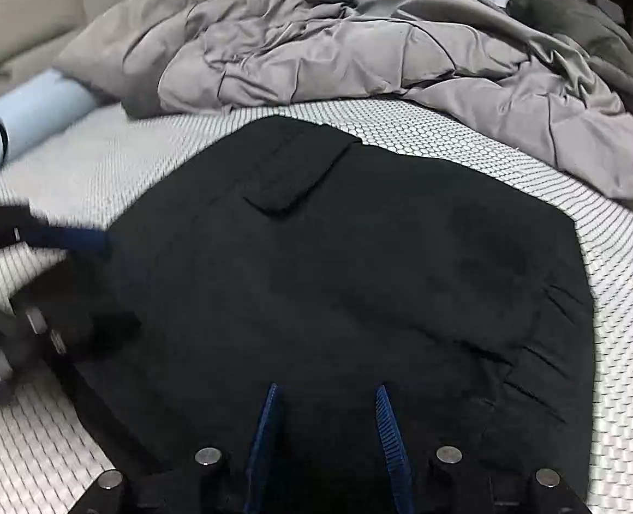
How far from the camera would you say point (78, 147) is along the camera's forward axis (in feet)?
1.417

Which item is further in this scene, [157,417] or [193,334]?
[193,334]

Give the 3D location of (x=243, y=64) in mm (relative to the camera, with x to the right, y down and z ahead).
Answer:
(-117, -318, 470)

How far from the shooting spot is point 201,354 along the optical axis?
14.7 cm

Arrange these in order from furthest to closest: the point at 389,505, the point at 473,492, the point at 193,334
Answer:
the point at 193,334, the point at 389,505, the point at 473,492

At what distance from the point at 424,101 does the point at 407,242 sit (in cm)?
36.2

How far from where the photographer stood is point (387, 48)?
43.1 cm

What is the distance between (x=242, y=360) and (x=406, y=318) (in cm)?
8.0

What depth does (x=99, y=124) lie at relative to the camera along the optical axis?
506mm

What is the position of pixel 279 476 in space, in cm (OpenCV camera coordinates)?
(-1.5, 8.5, 11.0)

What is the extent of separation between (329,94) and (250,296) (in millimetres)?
398

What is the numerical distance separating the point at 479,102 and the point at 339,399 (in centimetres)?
44.4

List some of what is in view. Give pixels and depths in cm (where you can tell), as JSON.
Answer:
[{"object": "light blue pillow", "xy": [18, 127]}, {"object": "pants", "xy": [368, 290], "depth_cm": 16.5}]

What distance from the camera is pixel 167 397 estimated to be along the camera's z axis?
0.433 ft

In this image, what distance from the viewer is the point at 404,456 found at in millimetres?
75

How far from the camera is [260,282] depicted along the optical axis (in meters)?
0.174

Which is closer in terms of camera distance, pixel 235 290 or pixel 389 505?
pixel 389 505

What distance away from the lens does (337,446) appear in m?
0.117
